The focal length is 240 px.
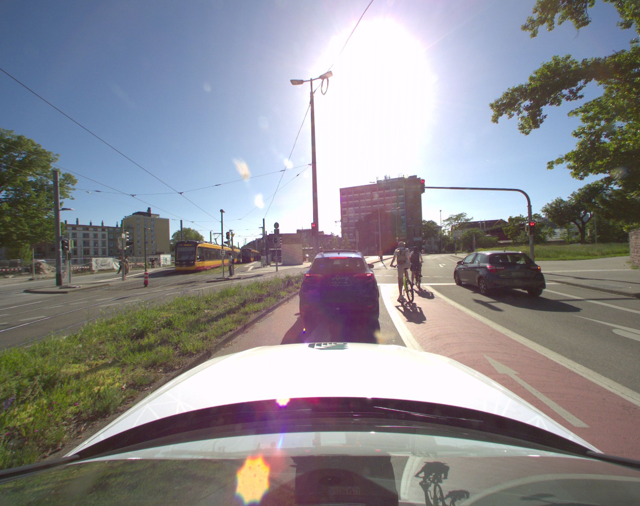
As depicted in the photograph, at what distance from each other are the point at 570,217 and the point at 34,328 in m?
61.8

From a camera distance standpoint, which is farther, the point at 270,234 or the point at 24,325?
the point at 270,234

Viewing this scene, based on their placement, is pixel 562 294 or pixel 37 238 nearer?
pixel 562 294

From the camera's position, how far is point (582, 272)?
13.0m

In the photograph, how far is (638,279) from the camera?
9.97 metres

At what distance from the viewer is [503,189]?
49.8 ft

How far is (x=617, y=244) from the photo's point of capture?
29.4 metres

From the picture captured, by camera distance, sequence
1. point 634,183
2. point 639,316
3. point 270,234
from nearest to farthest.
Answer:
point 639,316 < point 634,183 < point 270,234

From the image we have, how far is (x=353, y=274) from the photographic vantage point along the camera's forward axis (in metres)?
5.07

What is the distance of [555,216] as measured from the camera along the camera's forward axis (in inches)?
1691

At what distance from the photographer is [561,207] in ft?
139

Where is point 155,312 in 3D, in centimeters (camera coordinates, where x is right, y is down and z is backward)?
(-394, 141, -558)

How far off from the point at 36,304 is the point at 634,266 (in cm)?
2963

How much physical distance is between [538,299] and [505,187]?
35.1 ft

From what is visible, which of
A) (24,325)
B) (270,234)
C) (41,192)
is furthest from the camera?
(270,234)

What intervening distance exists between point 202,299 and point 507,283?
368 inches

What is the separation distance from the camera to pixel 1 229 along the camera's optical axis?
3008 centimetres

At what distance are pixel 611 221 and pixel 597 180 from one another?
92.0 inches

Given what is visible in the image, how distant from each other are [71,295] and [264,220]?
27157 millimetres

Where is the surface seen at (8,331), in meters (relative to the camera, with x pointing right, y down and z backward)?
(-7.29, 1.81, -5.52)

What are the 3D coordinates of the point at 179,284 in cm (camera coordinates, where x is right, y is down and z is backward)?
(-867, 194, -1433)

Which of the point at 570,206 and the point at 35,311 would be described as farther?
the point at 570,206

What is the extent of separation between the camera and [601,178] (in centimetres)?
1209
